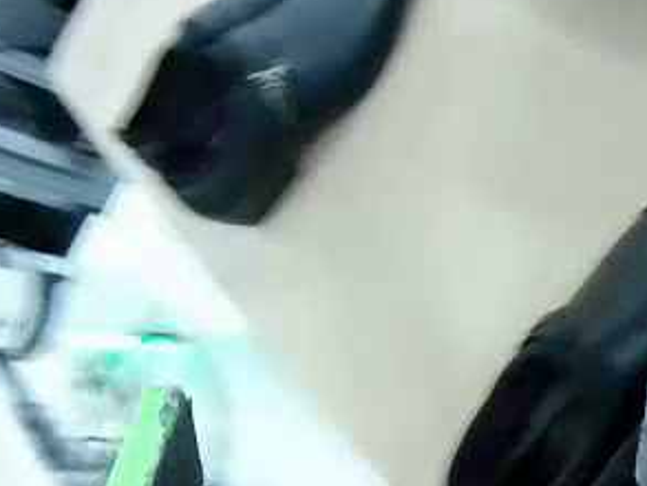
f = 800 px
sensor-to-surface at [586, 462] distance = 35.2 cm
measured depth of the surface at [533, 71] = 50.7 cm
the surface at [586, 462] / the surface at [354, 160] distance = 30.8 cm
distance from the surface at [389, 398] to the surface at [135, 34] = 51.0 cm
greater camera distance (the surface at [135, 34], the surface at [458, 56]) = The surface at [135, 34]
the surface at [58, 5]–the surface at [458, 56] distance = 150.3 cm
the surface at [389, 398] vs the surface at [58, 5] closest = The surface at [389, 398]
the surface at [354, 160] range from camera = 59.2 cm
